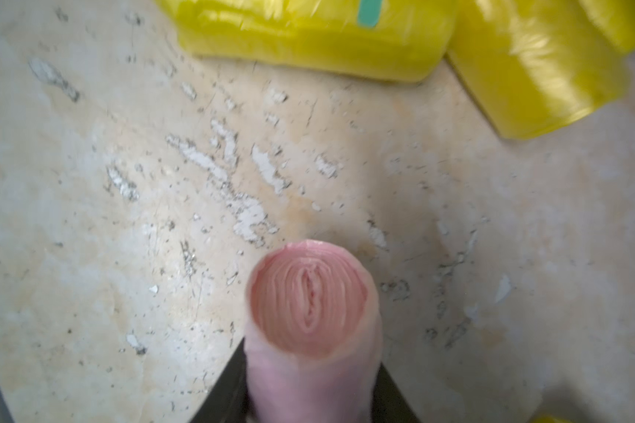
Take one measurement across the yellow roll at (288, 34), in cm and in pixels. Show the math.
Physical size ~ 12.8 cm
Endpoints: (178, 34), (451, 34)
Apparent size = 451 - 178 = 273 px
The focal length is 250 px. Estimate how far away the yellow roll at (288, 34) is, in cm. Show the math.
Distance = focal length * physical size / apparent size = 250 * 12.8 / 273 = 11.7 cm
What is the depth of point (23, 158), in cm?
12.8
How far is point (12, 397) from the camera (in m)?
0.128
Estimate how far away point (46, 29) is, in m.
0.130
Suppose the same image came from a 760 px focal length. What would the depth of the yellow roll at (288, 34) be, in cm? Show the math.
Distance = focal length * physical size / apparent size = 760 * 12.8 / 273 = 35.6 cm
